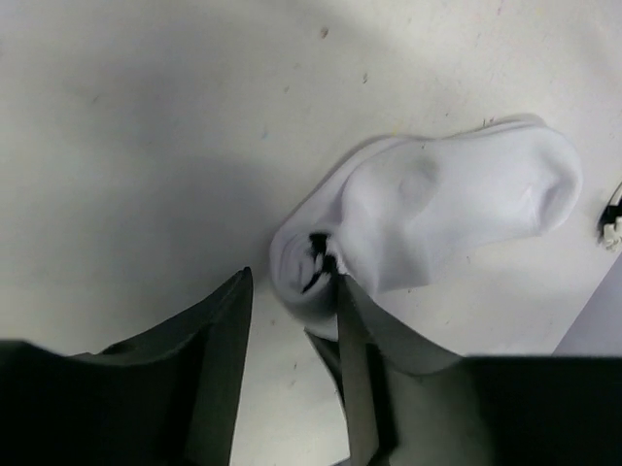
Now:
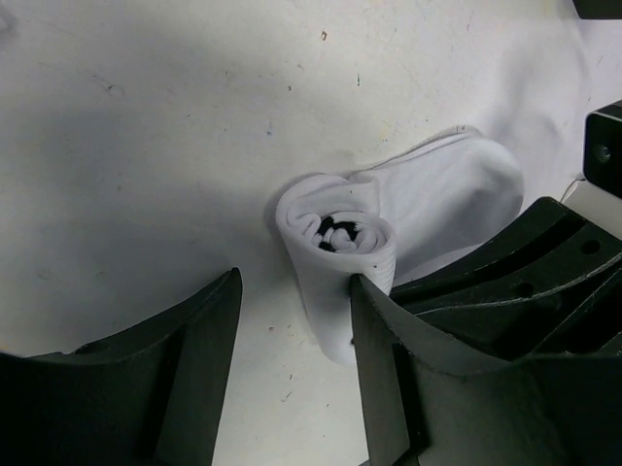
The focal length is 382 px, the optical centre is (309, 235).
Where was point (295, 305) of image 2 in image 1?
hidden
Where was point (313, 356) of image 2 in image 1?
hidden
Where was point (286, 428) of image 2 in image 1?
[291, 411]
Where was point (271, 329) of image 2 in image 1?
[273, 322]
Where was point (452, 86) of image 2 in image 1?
[478, 77]
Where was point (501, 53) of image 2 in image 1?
[542, 37]
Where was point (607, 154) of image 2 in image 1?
moved
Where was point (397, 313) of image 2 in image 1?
on the gripper
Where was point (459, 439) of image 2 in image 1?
on the gripper
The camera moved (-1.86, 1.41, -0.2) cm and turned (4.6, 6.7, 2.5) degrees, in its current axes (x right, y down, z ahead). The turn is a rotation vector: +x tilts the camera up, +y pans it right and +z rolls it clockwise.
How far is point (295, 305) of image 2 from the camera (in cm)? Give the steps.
In image 1: hidden, so can't triangulate
Estimated depth ≈ 18.6 cm
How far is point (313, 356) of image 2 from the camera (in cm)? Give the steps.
In image 1: hidden, so can't triangulate
Estimated depth ≈ 21.4 cm
